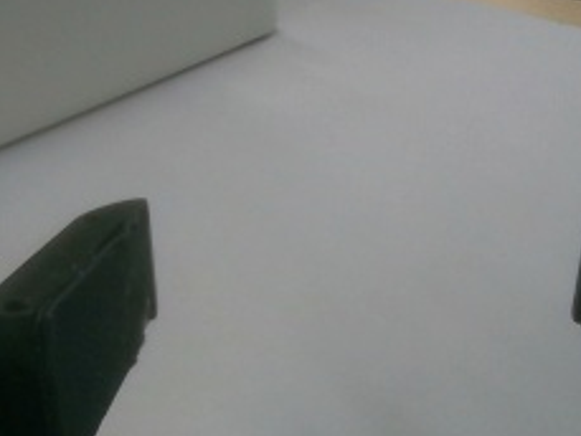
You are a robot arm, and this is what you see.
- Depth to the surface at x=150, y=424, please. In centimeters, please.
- 20.2cm
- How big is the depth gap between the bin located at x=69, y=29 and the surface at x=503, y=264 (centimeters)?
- 10.1cm
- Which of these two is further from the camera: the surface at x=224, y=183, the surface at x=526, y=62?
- the surface at x=526, y=62
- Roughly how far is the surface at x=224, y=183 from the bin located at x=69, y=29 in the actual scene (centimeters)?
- 14.2cm
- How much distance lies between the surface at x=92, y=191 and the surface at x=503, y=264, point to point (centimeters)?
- 21.8cm
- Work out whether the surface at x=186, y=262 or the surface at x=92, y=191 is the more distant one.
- the surface at x=92, y=191
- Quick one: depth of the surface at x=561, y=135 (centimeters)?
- 29.4cm
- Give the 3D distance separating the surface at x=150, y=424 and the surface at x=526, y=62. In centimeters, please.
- 31.3cm
